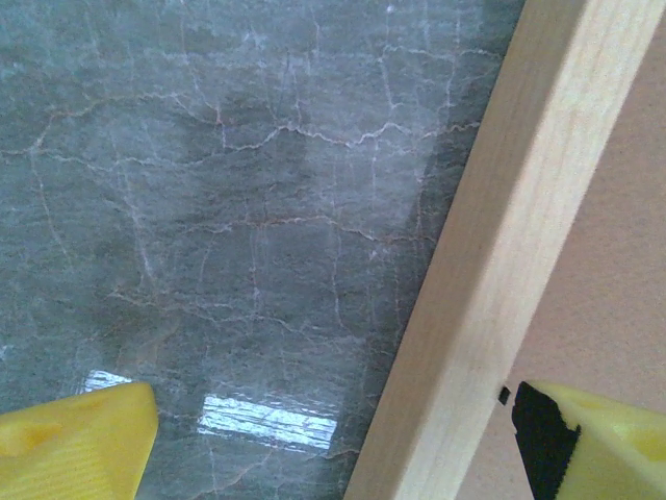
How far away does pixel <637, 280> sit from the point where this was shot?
about 13.1 cm
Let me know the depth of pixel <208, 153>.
about 10.0 cm
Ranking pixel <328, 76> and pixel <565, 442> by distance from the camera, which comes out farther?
pixel <328, 76>
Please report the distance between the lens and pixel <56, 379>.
about 10.7 cm
